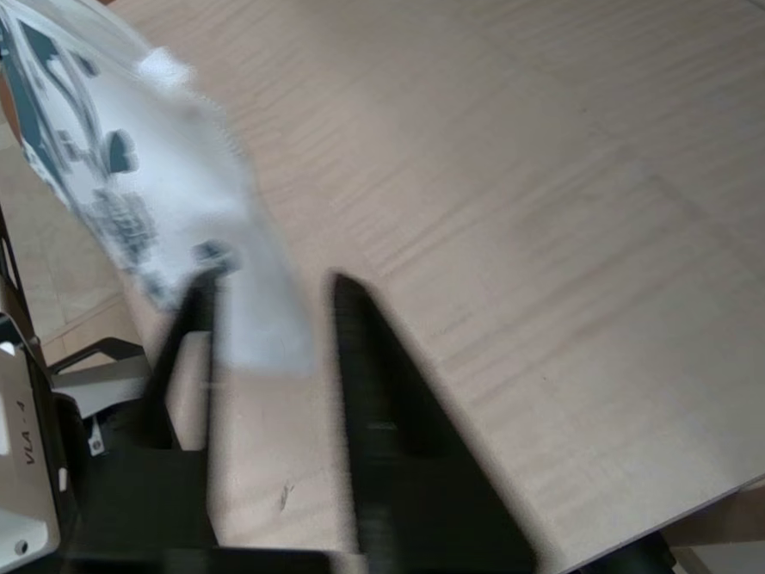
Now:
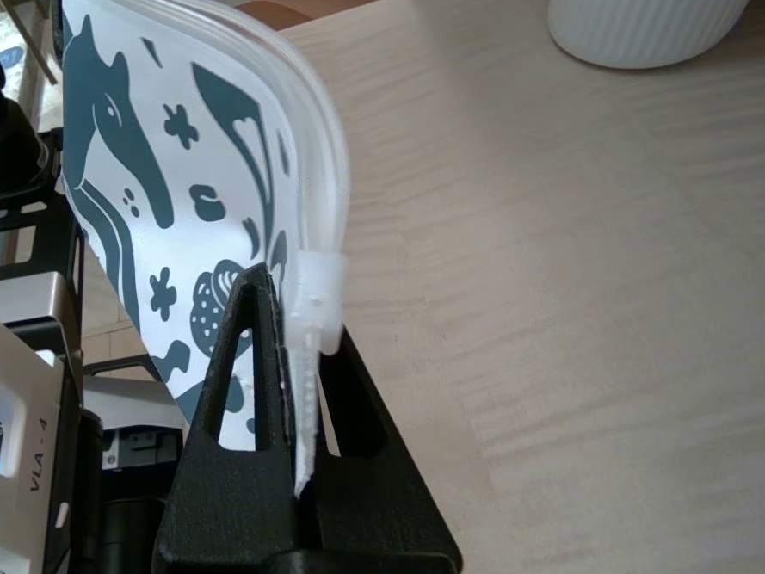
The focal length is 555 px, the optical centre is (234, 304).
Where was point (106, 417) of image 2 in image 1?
[80, 401]
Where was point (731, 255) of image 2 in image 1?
[526, 73]
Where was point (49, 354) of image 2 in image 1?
[9, 345]
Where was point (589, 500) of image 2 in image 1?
[460, 278]
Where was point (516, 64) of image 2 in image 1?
out of view
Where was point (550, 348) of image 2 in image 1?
[411, 181]
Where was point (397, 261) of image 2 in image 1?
[280, 152]
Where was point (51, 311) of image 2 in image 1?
out of view
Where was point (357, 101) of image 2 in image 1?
[216, 33]
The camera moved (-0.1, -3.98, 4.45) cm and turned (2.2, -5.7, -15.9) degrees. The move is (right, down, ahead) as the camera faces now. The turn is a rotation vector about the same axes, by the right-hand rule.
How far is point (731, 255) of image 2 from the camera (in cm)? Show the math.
Same point in image 1: (526, 73)
Lens distortion: small
Without the rotation = (526, 73) rotated by (-2.2, 5.7, 15.9) degrees = (649, 184)
Parallax in x = 649 - 731 = -82 px
Pixels from centre = 649 - 234 = 415 px
Depth = (focal length * move right - pixels from centre * move ahead) / parallax = (555 * (-0.1) - 415 * 4.45) / (-82) = (-55.5 - 1846.75) / (-82) = -1902.25 / (-82) = 23.2 cm
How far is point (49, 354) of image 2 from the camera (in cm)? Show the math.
Same point in image 1: (9, 345)
Lens distortion: small
Without the rotation = (9, 345) rotated by (-2.2, 5.7, 15.9) degrees = (65, 311)
Parallax in y = 311 - 354 = -43 px
Pixels from centre = 311 - 304 = 7 px
Depth = (focal length * move down - pixels from centre * move ahead) / parallax = (555 * (-3.98) - 7 * 4.45) / (-43) = (-2208.9 - 31.15) / (-43) = -2240.05 / (-43) = 52.1 cm
